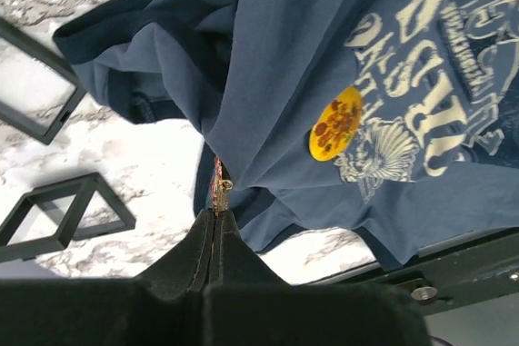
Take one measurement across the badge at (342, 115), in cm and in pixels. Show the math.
Physical size ~ 4.4 cm
Edges: (316, 159), (358, 91)
Size in pixels = sqrt((358 - 316)**2 + (159 - 91)**2) = 80 px
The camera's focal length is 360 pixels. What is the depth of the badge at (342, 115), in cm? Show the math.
Distance from the camera = focal length * physical size / size in pixels = 360 * 4.4 / 80 = 19.8 cm
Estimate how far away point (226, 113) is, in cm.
15.4
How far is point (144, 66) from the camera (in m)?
0.195
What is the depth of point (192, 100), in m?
0.171
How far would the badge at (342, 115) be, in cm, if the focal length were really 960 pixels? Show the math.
Distance from the camera = focal length * physical size / size in pixels = 960 * 4.4 / 80 = 52.8 cm
